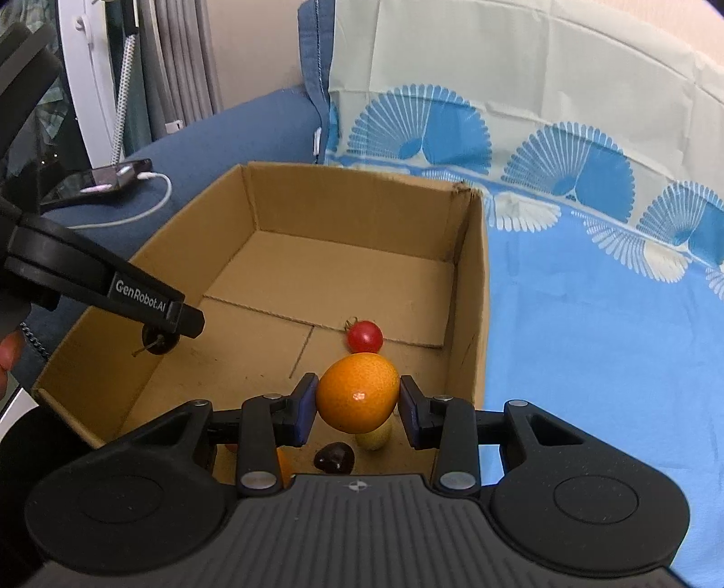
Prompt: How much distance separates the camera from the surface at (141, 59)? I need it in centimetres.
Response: Roughly 50.5 centimetres.

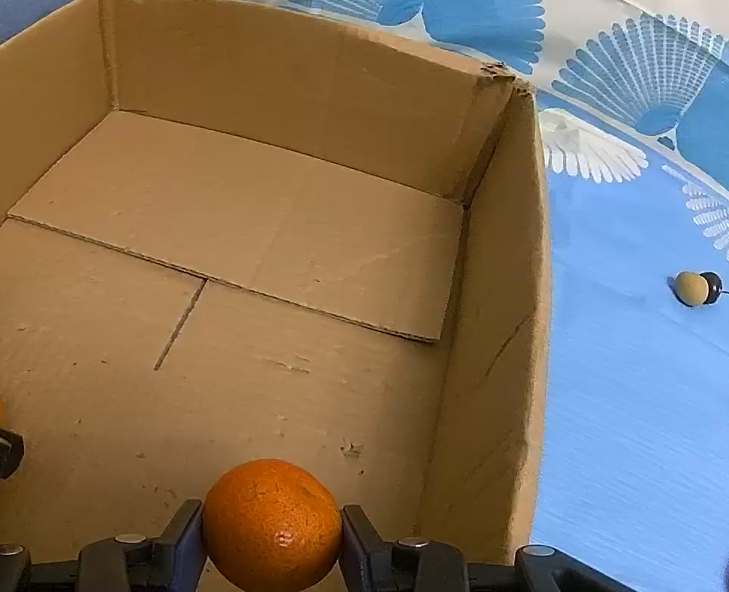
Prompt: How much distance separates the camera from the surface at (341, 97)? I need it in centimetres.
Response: Roughly 34.3 centimetres.

